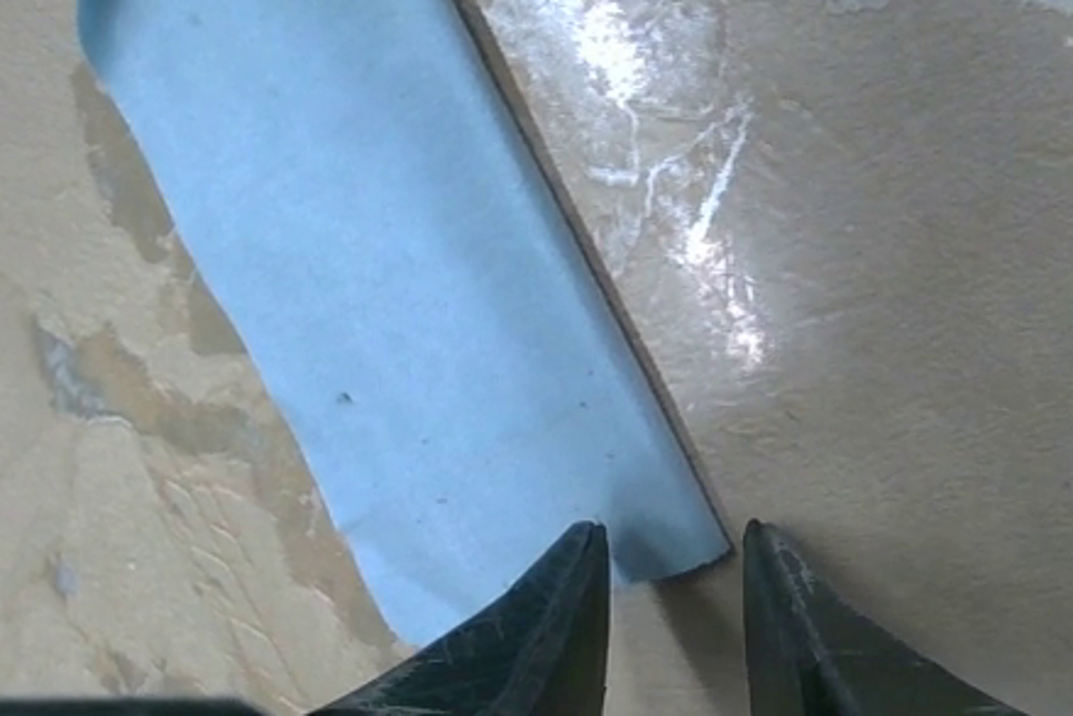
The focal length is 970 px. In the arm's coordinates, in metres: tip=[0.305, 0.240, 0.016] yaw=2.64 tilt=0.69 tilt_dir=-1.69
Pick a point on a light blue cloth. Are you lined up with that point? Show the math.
Light blue cloth: pixel (274, 35)
Going straight down, the gripper lands at: (683, 531)
Offset right in the picture ≈ -0.070 m
Offset up in the picture ≈ 0.078 m
Picture right, in the arm's axes = (cos(yaw), sin(yaw)) = (cos(2.64), sin(2.64)) = (-0.877, 0.481)
Picture up, in the arm's axes = (-sin(yaw), cos(yaw)) = (-0.481, -0.877)
Move = offset right · picture right + offset up · picture up = -0.070 · (-0.877, 0.481) + 0.078 · (-0.481, -0.877) = (0.024, -0.102) m
New position = tip + move = (0.305, 0.240) + (0.024, -0.102) = (0.329, 0.138) m
Length of the move = √(0.024² + (-0.102)²) = 0.105 m
Lined up (within 0.02 m)? 0.105 ≥ 0.02, so no
